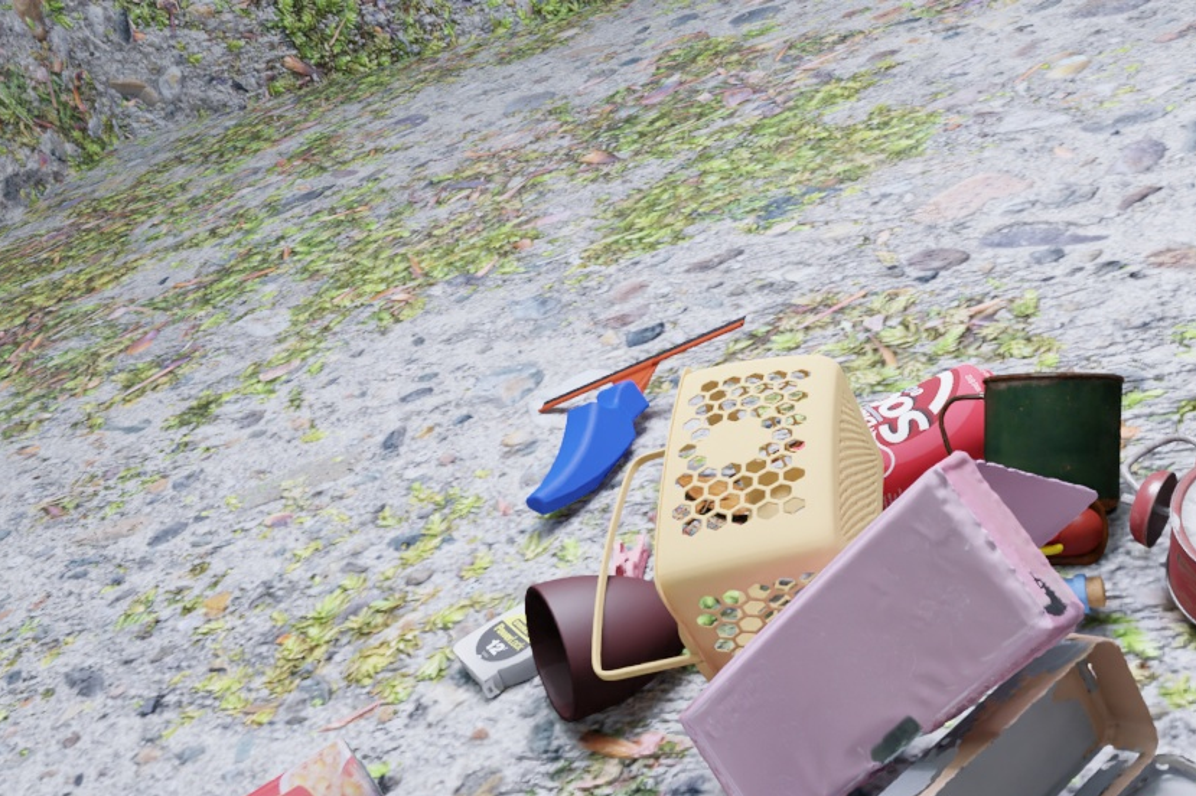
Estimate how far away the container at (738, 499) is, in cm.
76.9
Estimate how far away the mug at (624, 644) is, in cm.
83.4
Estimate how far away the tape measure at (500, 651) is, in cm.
89.5
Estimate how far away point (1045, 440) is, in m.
0.776
